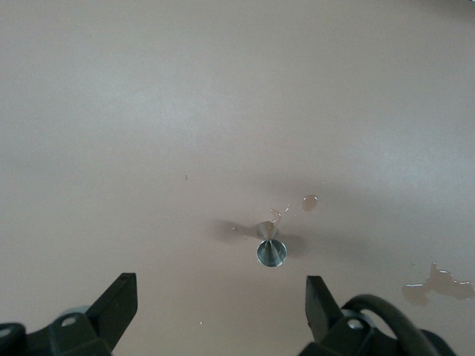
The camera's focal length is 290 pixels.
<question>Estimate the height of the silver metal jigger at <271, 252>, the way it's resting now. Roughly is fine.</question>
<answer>It stands 12cm high.</answer>
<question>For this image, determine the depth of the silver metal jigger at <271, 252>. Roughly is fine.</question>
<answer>Somewhere near 48cm.</answer>
